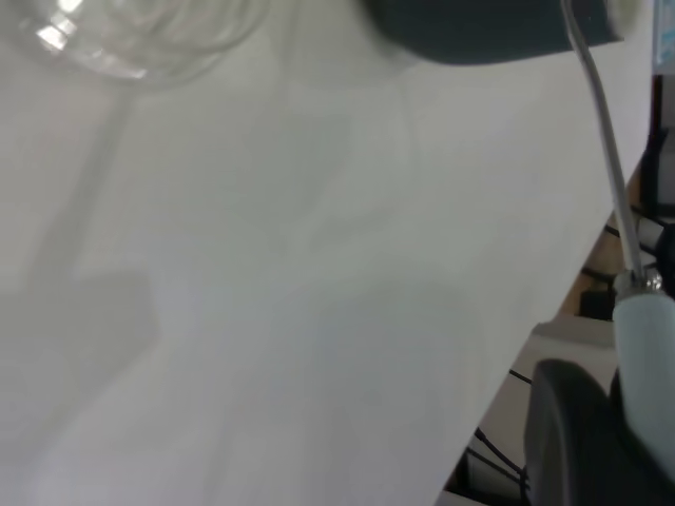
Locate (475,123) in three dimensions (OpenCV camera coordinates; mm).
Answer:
(71, -74, 353)

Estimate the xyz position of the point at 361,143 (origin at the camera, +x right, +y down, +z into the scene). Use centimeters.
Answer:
(0.7, -4.8, 26.5)

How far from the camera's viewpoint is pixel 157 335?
7.47 inches

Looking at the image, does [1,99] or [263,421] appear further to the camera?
[263,421]

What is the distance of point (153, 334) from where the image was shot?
18.9cm

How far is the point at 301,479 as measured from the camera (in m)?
0.260

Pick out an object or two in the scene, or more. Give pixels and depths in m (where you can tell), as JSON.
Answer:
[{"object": "grey cup", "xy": [485, 26], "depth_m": 0.235}, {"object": "spoon", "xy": [641, 344]}]

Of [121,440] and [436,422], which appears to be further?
[436,422]

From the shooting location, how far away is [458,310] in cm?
36.7

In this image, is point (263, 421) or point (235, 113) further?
point (263, 421)

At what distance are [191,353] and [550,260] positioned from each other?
366mm

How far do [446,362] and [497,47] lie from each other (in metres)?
0.182

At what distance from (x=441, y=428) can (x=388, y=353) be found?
0.293 ft

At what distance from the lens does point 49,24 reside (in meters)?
0.153

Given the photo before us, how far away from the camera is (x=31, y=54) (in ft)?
0.493

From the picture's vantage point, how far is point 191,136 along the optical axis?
0.192 meters

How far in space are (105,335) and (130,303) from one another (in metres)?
0.011

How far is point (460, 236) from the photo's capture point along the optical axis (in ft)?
1.167
